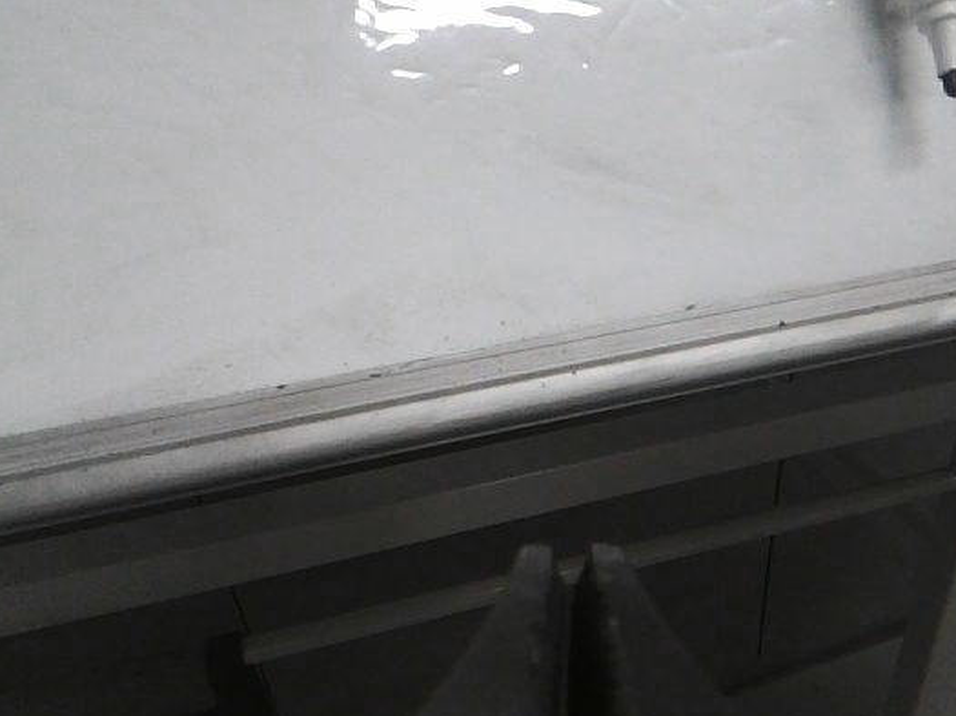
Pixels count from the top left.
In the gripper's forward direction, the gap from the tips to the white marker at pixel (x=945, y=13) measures 18.6 cm.
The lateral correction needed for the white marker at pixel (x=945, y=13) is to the right.
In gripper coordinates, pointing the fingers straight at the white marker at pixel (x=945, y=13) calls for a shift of 11.4 cm to the right and 7.3 cm up.
